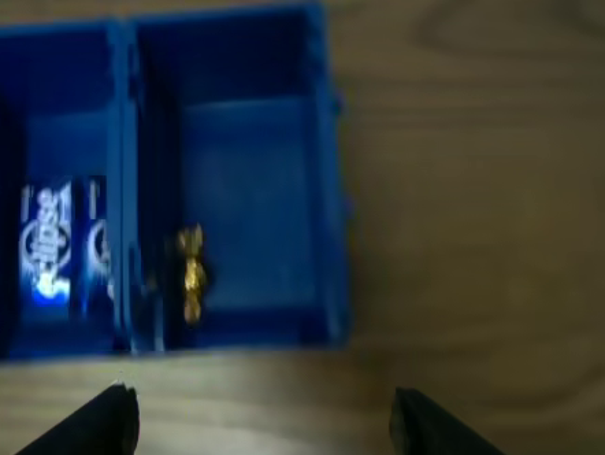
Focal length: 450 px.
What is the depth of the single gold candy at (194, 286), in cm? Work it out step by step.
Actual size ≈ 5.7 cm
Edge pixels: (189, 228), (198, 322)
Size in the image = sqrt((198 - 189)^2 + (322 - 228)^2) = 94 px
Depth = focal length * actual size / size in the image = 450 * 5.7 / 94 = 27.3 cm
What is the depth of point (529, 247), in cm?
27.7
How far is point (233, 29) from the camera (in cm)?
22.8
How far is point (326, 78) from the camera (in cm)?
21.1
